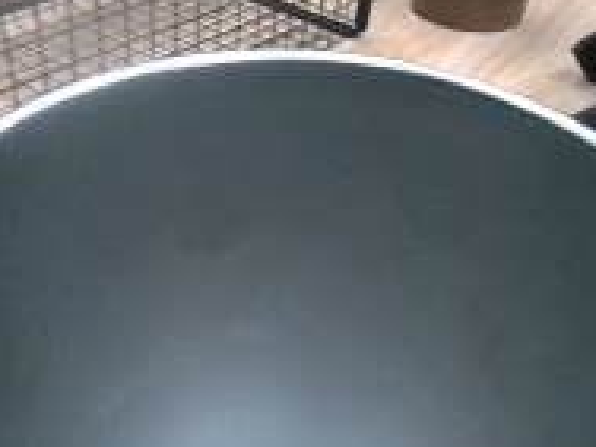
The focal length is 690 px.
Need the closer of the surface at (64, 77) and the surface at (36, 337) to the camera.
The surface at (36, 337).
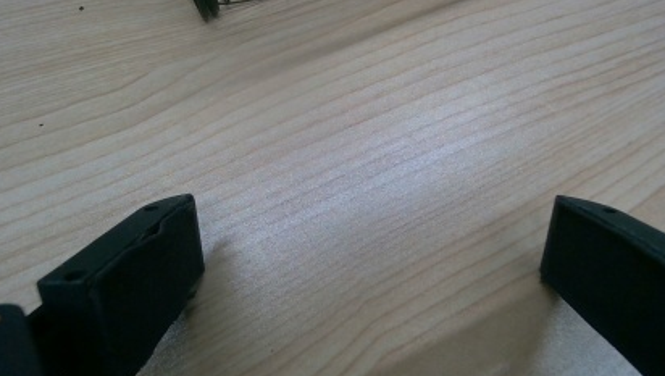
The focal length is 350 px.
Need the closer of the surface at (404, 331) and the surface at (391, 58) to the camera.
The surface at (404, 331).
